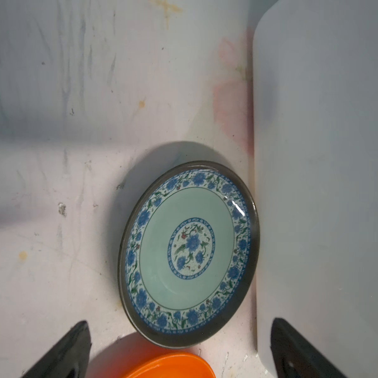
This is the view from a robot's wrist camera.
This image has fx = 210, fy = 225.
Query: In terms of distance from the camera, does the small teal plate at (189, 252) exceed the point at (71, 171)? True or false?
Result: true
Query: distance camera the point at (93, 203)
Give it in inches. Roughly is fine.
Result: 6 inches
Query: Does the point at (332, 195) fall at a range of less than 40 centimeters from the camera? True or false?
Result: true
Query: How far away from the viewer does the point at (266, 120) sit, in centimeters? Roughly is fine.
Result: 21 centimeters
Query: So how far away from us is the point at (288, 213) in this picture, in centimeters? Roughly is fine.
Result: 20 centimeters
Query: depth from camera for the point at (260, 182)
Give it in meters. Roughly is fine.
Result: 0.23 meters
